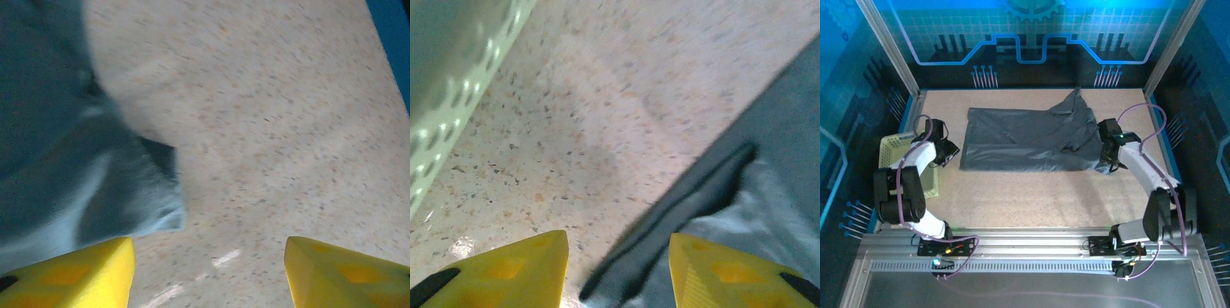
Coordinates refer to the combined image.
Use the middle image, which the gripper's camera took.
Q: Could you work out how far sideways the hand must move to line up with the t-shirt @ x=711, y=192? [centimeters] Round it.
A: Right 6cm
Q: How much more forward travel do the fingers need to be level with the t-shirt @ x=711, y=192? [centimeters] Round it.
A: 6cm
